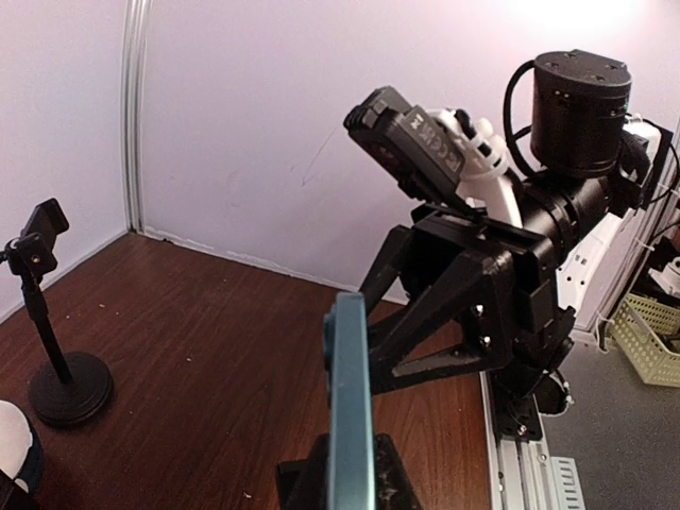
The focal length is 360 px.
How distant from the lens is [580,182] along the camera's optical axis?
0.607 ft

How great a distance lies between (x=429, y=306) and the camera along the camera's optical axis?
15.4cm

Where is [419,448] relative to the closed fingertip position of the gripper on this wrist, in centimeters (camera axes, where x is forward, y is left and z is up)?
(27.0, -7.8, -15.3)

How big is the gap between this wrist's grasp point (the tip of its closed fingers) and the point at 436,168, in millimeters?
113

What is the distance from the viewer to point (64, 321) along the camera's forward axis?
408 millimetres

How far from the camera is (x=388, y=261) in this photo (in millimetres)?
195

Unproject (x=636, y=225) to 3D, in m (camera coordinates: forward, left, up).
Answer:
(0.513, -0.533, 0.075)

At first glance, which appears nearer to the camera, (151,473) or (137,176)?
(151,473)

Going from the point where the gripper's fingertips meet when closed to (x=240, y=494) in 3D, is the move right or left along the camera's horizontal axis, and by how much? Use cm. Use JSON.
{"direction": "left", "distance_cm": 10.4}

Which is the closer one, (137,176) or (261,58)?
(261,58)

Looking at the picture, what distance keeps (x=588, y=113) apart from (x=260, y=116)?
54.4 cm

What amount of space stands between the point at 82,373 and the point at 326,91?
53.6cm

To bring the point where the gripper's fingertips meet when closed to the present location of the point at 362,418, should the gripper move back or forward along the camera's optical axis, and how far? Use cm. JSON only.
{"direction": "back", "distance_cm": 3.0}

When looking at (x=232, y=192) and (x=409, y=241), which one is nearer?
(x=409, y=241)

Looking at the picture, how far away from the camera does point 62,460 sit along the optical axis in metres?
0.247

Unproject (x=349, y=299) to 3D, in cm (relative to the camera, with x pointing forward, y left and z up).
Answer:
(9.4, 0.0, -0.9)

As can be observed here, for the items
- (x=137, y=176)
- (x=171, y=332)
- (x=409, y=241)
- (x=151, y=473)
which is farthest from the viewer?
(x=137, y=176)

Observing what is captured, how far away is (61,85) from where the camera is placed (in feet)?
1.333

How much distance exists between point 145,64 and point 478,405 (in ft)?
2.728

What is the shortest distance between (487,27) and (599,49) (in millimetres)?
193

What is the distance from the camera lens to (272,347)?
466 mm

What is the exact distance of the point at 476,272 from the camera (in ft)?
0.478

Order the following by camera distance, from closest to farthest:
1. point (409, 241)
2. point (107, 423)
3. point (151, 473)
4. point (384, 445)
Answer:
point (384, 445) → point (409, 241) → point (151, 473) → point (107, 423)

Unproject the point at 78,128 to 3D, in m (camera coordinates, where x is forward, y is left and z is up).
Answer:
(0.478, 0.482, 0.245)

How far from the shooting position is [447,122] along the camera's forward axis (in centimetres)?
13.7

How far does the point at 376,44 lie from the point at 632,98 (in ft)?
1.436

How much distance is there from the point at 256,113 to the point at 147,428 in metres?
0.512
